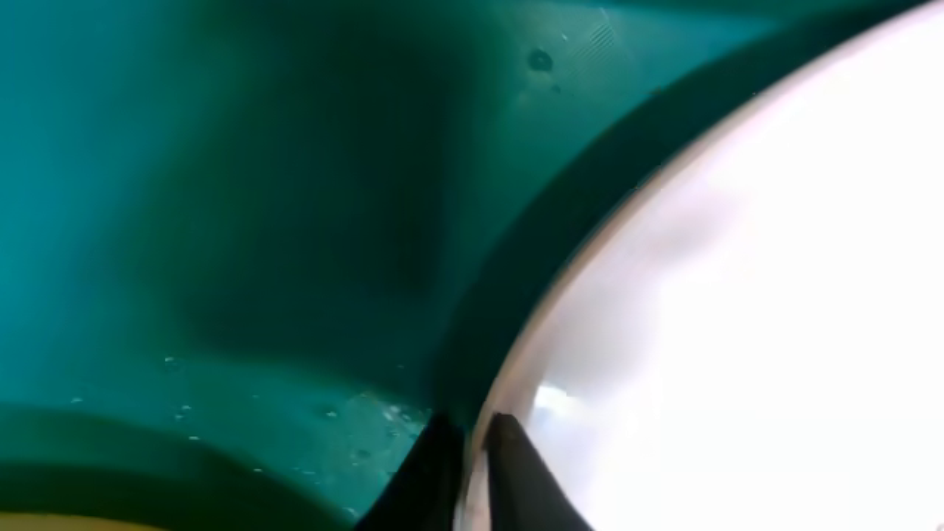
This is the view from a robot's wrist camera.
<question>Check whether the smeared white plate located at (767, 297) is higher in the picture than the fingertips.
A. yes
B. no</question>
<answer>A</answer>
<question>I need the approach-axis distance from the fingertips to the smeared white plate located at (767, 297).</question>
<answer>1.1 centimetres</answer>
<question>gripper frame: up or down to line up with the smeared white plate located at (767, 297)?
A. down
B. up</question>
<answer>B</answer>
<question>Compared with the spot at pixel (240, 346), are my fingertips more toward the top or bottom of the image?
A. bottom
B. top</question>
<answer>A</answer>
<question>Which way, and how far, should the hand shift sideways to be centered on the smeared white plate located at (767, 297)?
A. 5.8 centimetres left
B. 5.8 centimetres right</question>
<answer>B</answer>
